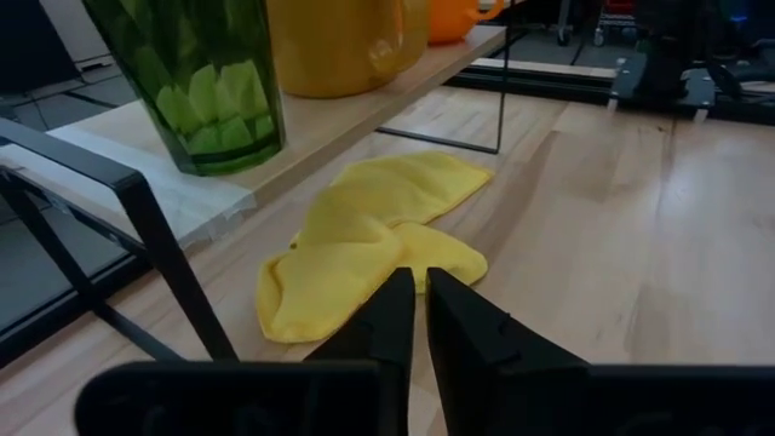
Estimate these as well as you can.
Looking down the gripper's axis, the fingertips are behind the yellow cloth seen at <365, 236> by 0.186 metres.
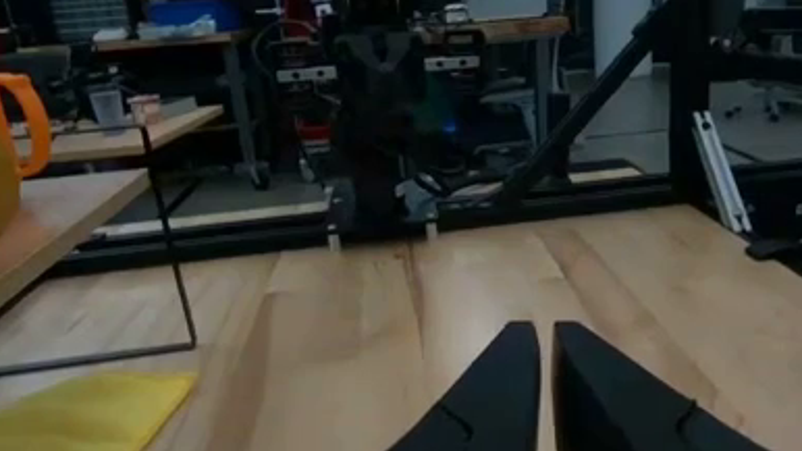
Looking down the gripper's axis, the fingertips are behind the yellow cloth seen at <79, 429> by 0.265 metres.
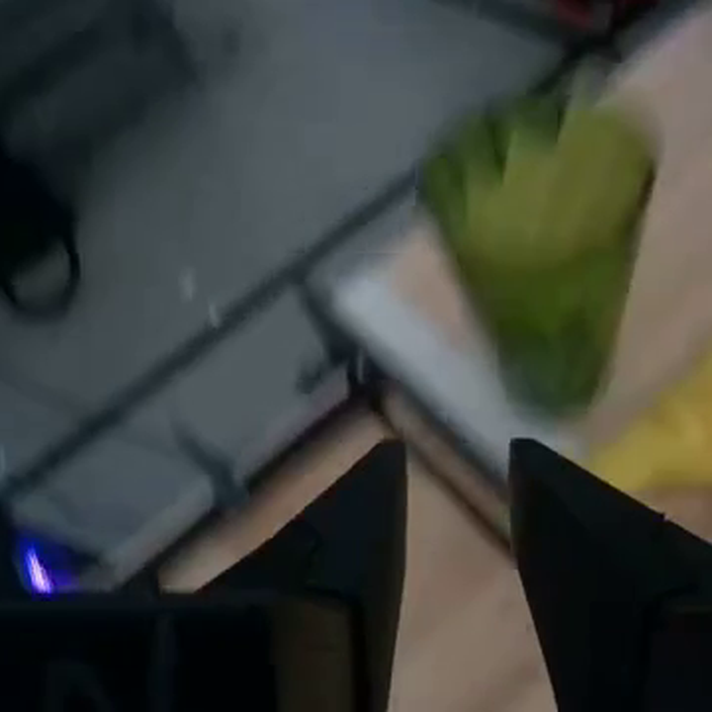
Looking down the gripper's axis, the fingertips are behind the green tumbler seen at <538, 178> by 0.175 metres.
